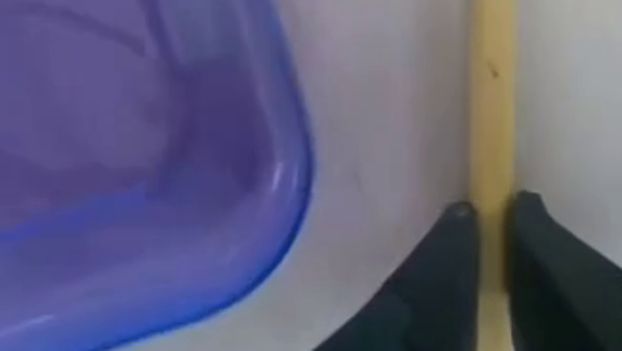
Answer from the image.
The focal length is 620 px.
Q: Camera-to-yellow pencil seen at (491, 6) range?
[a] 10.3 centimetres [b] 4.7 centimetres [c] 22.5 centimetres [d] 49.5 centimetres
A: [a]
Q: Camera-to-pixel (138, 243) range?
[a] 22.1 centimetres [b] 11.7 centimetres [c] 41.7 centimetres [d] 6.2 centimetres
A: [b]
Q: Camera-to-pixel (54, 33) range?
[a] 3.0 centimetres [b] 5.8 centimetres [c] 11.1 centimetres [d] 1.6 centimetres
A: [c]
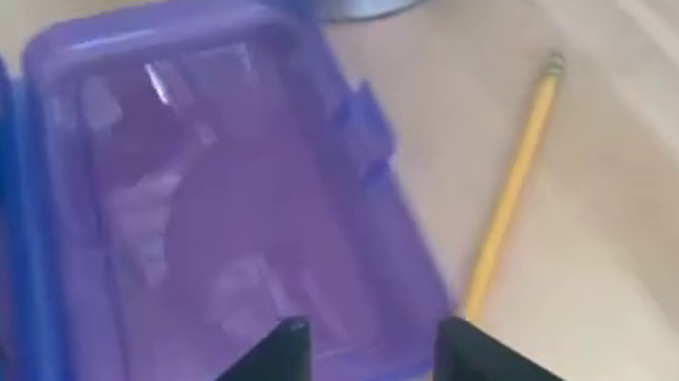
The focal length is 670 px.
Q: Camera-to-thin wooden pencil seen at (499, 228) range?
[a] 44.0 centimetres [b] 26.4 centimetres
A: [b]
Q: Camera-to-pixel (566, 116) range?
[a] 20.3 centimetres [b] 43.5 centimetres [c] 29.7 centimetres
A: [c]
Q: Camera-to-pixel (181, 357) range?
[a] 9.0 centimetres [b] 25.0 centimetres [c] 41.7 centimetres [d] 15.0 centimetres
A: [b]
